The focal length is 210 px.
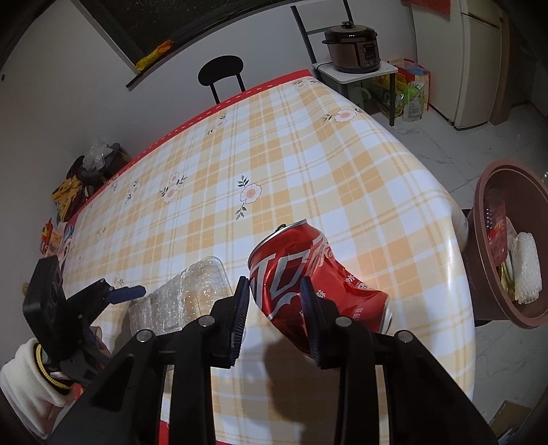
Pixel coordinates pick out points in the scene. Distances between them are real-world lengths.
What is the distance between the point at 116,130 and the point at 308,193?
148.3 centimetres

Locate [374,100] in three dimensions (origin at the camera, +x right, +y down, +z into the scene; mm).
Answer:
(712, -891, 1153)

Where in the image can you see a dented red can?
(315, 274)

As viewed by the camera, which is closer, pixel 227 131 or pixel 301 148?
pixel 301 148

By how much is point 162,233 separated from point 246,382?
0.835 ft

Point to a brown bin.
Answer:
(507, 246)

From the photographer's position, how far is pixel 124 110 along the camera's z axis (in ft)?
3.073

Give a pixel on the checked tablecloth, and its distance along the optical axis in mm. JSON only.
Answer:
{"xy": [291, 164], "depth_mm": 266}

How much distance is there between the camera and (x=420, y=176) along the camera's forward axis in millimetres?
155

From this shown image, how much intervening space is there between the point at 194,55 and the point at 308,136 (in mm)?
1122

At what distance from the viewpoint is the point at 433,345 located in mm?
105

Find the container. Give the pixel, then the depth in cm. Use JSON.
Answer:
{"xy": [182, 298], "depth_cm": 23.7}

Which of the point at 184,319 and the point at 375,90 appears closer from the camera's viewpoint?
the point at 184,319

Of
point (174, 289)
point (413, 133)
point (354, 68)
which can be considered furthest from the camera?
point (413, 133)

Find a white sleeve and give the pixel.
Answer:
(24, 373)

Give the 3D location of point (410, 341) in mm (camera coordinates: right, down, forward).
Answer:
(55, 45, 61)

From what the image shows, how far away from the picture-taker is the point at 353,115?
0.767 feet

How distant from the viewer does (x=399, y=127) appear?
1.084m

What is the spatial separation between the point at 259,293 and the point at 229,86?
1.338 metres

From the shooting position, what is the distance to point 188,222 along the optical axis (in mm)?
297

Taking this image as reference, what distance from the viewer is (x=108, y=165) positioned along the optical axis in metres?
0.965

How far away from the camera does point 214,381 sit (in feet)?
0.590
